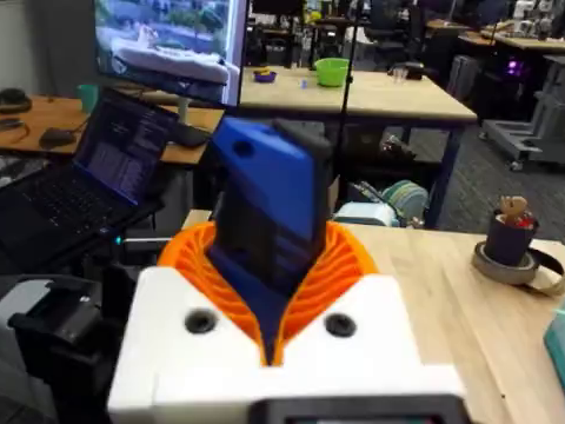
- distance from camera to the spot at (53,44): 3.0m.
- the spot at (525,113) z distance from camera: 4.8m.
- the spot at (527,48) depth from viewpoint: 4.4m.
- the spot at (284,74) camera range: 2.9m.
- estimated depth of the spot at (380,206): 1.1m.
